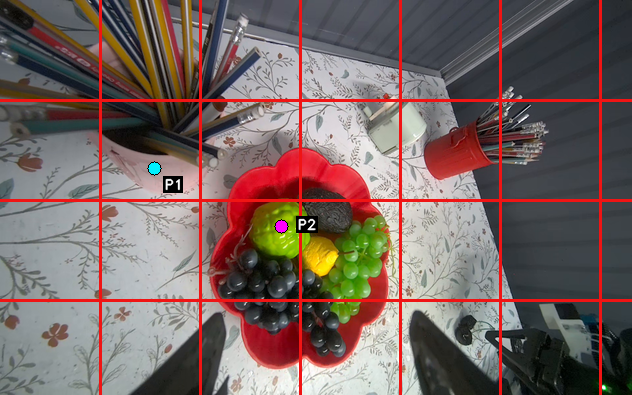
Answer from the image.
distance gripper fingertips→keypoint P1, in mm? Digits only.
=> 176
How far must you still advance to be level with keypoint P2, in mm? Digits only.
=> 144
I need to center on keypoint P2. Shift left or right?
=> left
